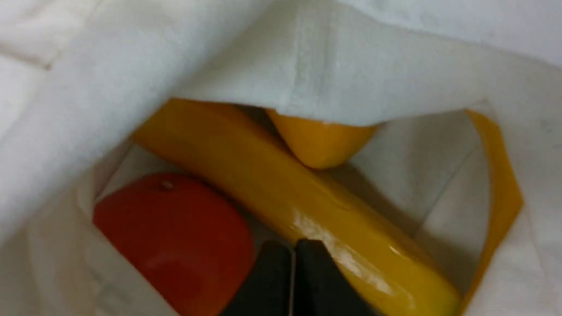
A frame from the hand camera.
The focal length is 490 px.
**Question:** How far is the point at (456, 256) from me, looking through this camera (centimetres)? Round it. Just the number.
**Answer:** 21

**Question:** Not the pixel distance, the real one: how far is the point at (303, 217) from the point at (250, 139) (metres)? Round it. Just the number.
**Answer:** 0.04

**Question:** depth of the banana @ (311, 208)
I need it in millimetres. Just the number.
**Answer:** 193

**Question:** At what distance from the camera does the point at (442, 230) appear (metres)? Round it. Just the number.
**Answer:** 0.22

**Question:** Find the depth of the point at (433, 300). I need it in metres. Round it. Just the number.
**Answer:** 0.19

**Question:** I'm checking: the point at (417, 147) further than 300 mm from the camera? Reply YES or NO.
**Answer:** NO.

